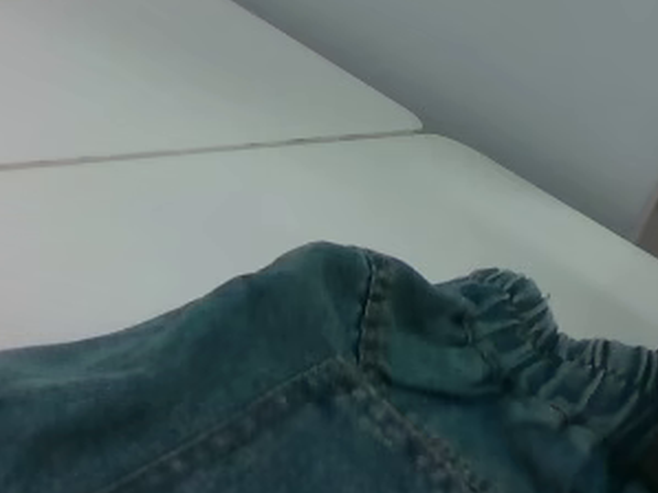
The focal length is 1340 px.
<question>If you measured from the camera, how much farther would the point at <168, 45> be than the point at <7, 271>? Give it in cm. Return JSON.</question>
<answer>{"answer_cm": 33.3}</answer>
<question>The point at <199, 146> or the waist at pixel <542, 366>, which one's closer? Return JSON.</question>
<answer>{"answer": "waist at pixel <542, 366>"}</answer>
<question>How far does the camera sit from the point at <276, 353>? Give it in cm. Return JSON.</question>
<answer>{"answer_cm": 42.5}</answer>
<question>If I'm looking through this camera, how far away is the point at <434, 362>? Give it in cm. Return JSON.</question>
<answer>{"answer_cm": 46.7}</answer>
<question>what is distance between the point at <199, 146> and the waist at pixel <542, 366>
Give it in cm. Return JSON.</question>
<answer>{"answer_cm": 24.1}</answer>
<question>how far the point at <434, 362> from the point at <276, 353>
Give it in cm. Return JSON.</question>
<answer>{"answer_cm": 6.8}</answer>
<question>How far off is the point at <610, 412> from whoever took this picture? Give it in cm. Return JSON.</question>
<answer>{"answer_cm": 47.5}</answer>
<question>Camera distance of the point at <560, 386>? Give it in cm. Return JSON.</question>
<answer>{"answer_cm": 48.3}</answer>
